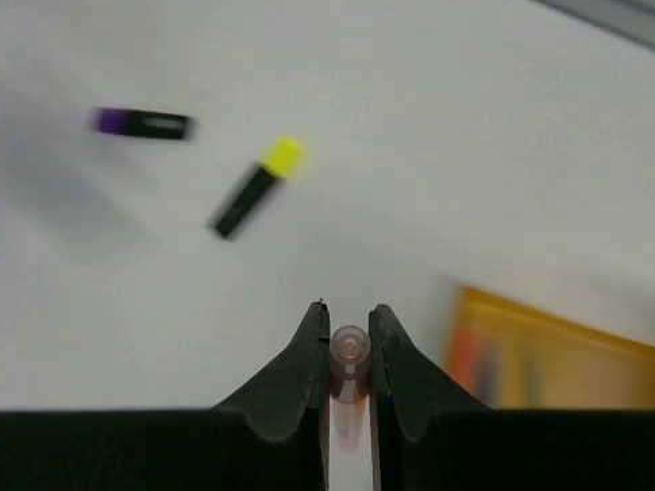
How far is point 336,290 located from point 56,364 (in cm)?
27.5

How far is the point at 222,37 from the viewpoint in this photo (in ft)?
1.726

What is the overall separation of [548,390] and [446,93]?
0.809 ft

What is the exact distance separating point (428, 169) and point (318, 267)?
0.396ft

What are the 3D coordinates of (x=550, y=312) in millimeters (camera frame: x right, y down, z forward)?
(160, 48, 373)

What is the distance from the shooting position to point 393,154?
439mm

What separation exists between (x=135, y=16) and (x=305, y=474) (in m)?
0.602

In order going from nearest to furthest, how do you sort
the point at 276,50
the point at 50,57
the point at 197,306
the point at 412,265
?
1. the point at 412,265
2. the point at 197,306
3. the point at 276,50
4. the point at 50,57

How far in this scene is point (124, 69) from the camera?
1.826ft

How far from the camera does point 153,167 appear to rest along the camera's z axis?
515 mm

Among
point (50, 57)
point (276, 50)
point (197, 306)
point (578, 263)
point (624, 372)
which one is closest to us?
point (624, 372)

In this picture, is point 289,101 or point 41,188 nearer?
point 289,101

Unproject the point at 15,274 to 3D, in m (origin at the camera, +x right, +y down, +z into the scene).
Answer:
(-0.307, 0.028, 0.540)

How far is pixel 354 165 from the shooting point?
449 mm

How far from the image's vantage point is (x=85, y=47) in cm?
58.2

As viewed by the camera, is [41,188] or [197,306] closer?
[197,306]

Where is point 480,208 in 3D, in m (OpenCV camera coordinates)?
(0.119, -0.029, 0.406)

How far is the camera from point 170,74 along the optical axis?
535mm

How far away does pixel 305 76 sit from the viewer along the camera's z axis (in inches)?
19.08

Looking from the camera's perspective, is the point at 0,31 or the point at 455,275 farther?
the point at 0,31

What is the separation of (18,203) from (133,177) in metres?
0.138

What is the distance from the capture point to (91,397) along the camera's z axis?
1.577ft

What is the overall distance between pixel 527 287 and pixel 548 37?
0.208m
